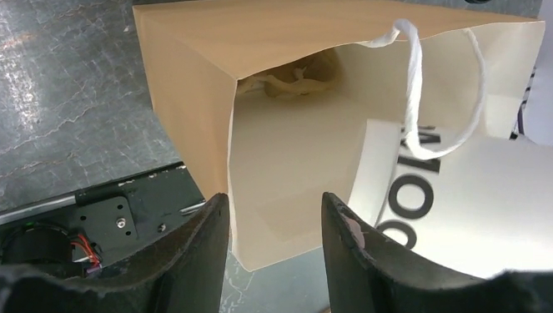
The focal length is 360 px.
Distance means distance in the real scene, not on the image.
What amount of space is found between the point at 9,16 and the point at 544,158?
15.76 inches

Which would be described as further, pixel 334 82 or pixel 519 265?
pixel 334 82

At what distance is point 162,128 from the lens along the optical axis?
417mm

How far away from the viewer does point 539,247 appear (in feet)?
0.461

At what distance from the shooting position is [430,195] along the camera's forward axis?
5.98 inches

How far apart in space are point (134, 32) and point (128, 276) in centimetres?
34.8

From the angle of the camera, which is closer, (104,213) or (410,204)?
(410,204)

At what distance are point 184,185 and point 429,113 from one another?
0.989ft

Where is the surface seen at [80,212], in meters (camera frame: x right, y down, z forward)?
(-0.222, 0.063, 0.407)

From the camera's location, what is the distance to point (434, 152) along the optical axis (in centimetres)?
15.7

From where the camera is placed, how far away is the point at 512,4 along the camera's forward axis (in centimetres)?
62.4

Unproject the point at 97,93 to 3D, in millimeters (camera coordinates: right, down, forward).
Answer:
(-184, -64, 369)

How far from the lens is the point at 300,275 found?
652 millimetres

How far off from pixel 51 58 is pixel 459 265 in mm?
370

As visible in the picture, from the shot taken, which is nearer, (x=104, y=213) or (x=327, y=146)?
(x=327, y=146)

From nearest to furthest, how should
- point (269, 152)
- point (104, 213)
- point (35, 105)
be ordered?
point (269, 152), point (35, 105), point (104, 213)

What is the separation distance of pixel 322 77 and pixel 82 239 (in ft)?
1.120

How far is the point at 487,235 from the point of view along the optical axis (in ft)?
0.481

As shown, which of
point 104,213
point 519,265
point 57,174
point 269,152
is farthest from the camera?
point 104,213

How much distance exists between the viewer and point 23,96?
34.0 cm

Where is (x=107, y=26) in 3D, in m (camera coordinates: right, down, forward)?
(-0.165, -0.126, 0.348)

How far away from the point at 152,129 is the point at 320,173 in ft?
0.713

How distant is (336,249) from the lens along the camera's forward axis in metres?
0.107
